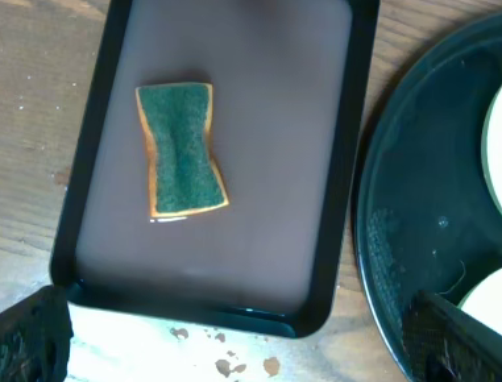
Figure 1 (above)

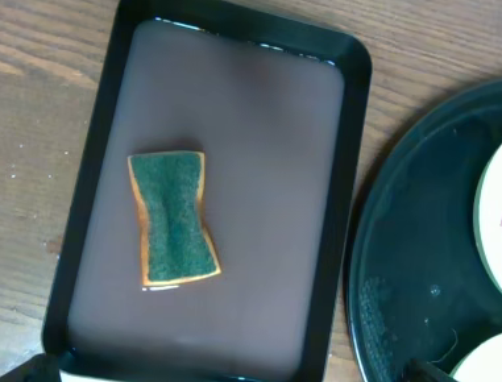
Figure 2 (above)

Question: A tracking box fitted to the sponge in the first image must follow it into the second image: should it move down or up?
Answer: Down

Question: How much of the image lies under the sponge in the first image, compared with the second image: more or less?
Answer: More

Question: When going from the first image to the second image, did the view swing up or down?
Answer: Up

